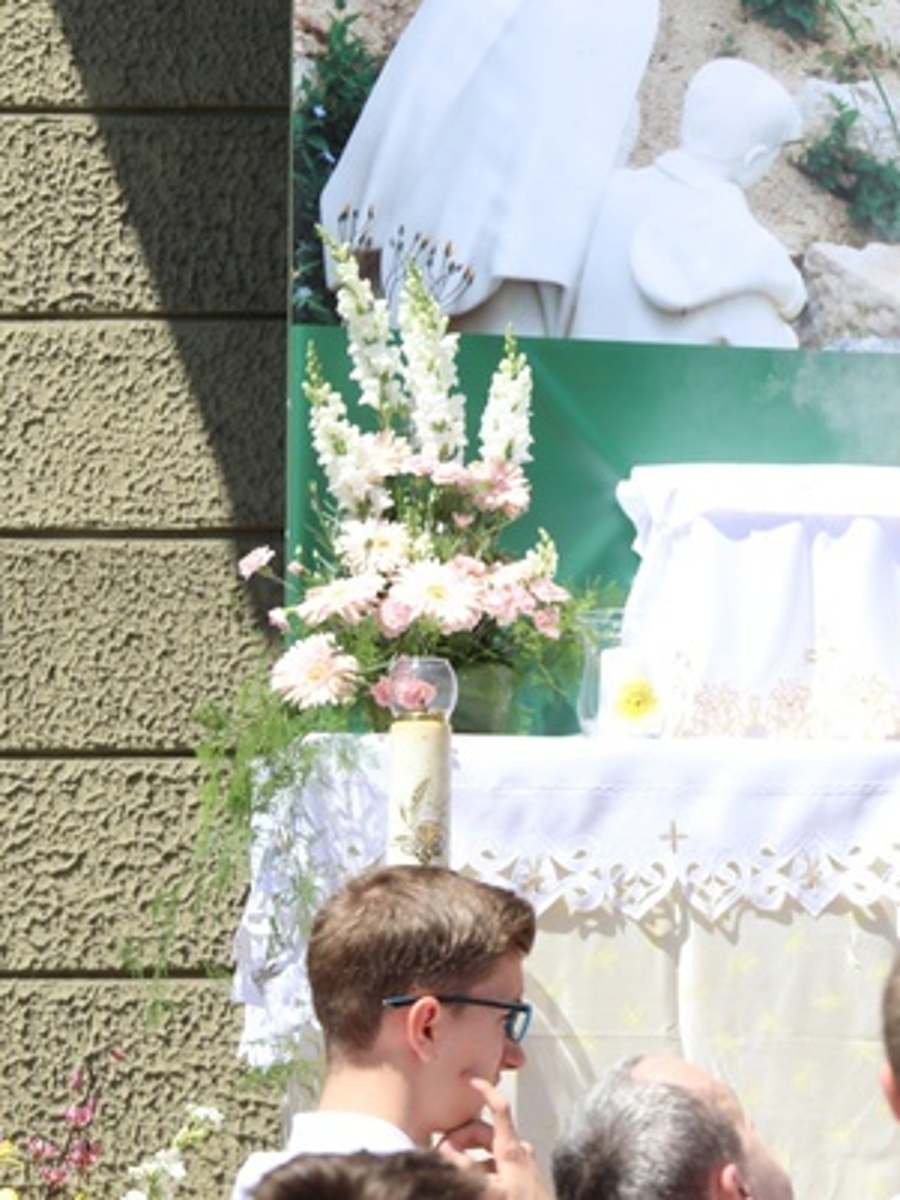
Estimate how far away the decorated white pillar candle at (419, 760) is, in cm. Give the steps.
Edge pixels: (419, 656), (419, 864)
Physical size ≈ 31.1 cm
Apparent size = 864 − 656 = 208 px
Focal length ≈ 6530 px
Distance = focal length × physical size ÷ apparent size = 6530 × 31.1 ÷ 208 = 976.4 cm
